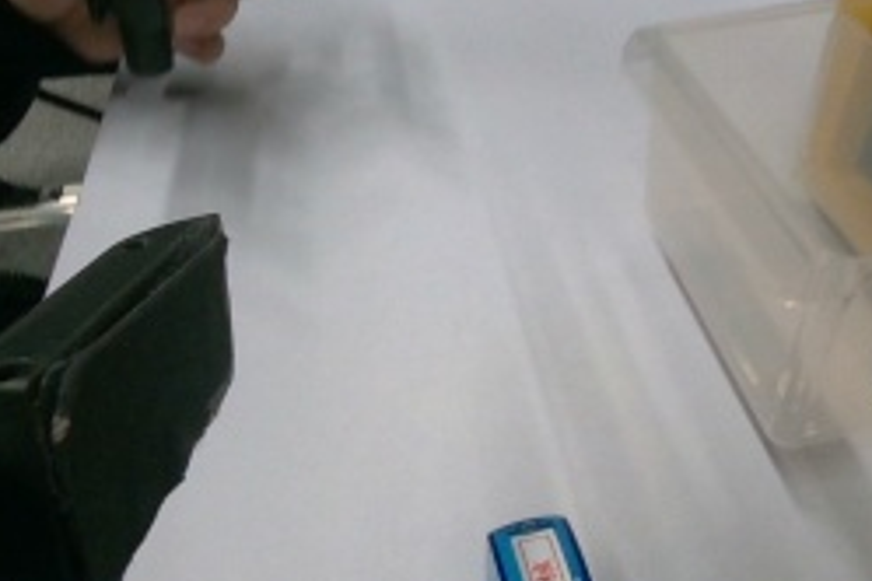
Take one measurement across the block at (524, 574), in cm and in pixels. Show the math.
Real size ≈ 2.1 cm
Edges: (488, 574), (586, 574)
Size in pixels = 586 − 488 = 98 px
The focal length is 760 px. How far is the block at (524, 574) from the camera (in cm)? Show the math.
Depth = focal length × real size / size in pixels = 760 × 2.1 / 98 = 16.3 cm
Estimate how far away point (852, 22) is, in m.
0.258
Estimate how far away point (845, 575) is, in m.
0.214
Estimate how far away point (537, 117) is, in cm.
39.1
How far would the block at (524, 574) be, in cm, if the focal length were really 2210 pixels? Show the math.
Depth = focal length × real size / size in pixels = 2210 × 2.1 / 98 = 47.4 cm
